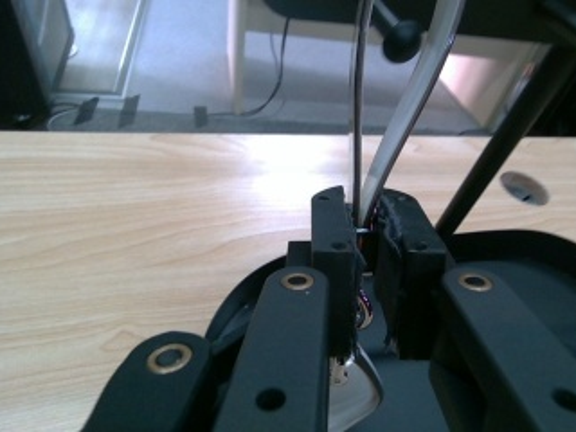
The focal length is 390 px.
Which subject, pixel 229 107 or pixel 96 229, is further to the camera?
pixel 229 107

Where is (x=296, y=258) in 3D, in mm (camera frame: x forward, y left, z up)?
(96, -2, -10)

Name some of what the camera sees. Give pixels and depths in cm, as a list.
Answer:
- key strap (411, 110): 8.9 cm

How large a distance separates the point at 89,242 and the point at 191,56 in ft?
5.680

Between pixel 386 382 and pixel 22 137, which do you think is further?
pixel 22 137

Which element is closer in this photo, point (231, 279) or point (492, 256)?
point (231, 279)

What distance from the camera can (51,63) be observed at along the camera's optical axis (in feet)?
4.458

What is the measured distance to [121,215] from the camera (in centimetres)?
27.3

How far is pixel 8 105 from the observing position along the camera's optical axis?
47.65 inches

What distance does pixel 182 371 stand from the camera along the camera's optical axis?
0.058 meters

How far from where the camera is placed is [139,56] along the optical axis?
5.631 ft

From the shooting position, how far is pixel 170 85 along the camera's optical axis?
62.64 inches

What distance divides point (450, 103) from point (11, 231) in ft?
7.006

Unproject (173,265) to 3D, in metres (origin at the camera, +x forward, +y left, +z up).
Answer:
(0.251, 0.071, -0.031)

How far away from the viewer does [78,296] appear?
0.749 ft

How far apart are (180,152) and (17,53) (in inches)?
42.86

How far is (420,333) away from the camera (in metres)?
0.082

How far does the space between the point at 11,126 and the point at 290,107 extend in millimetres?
943
